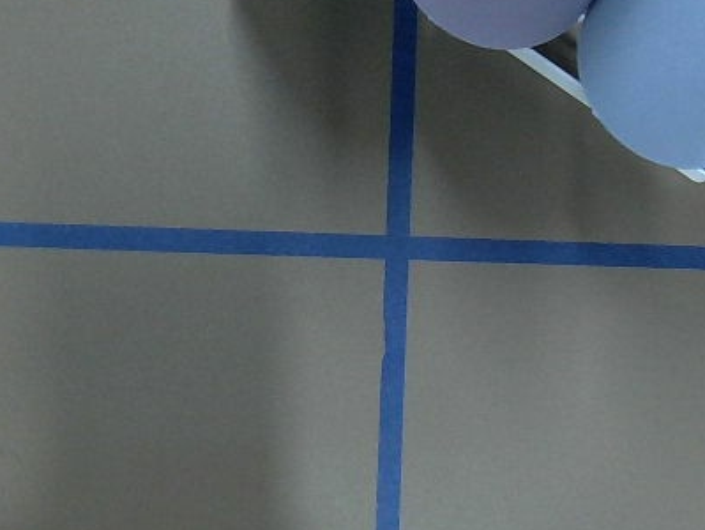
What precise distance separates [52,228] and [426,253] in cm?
15.5

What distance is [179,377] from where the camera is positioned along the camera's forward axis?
0.346 meters

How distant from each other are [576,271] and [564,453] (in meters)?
0.077

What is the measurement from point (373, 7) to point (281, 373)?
15.8cm

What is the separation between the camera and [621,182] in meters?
0.340

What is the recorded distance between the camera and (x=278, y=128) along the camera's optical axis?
0.350 metres

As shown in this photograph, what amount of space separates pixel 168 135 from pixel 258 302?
0.079 meters

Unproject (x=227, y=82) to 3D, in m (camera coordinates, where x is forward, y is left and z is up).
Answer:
(0.353, 0.051, 0.075)

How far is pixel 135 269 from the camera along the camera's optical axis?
35.0cm

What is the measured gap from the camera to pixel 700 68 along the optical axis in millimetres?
229

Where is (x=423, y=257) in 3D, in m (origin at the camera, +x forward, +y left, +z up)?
(0.343, -0.030, 0.003)

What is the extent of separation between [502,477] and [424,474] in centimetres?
3.3

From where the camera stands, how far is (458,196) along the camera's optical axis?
1.128 feet

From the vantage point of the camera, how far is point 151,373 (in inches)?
13.66

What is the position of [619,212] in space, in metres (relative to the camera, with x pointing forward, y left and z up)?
(0.339, -0.113, 0.022)

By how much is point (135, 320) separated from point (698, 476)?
0.806 feet

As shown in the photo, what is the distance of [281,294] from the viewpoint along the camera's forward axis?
1.134 feet

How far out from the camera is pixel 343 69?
1.148 ft
